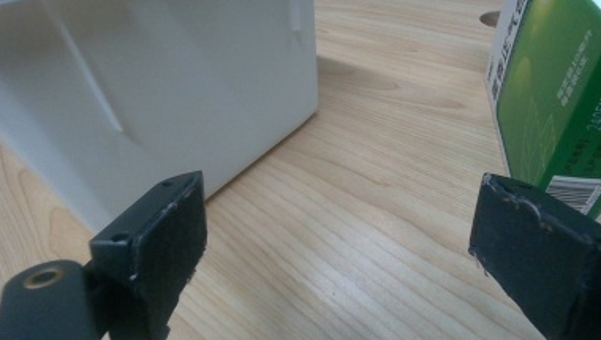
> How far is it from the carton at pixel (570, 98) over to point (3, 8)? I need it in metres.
0.179
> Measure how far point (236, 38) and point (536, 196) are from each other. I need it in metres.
0.136
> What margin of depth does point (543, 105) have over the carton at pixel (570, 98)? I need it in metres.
0.023
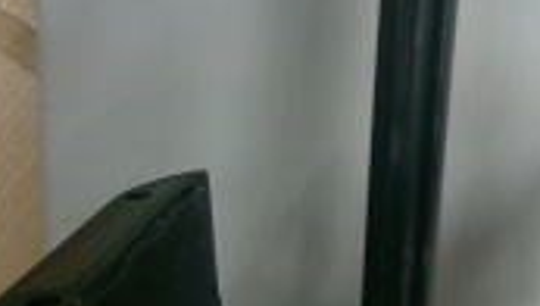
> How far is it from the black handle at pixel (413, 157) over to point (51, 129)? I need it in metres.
0.081
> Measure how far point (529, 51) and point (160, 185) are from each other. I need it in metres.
0.073
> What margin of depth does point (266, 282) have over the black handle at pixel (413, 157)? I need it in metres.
0.053
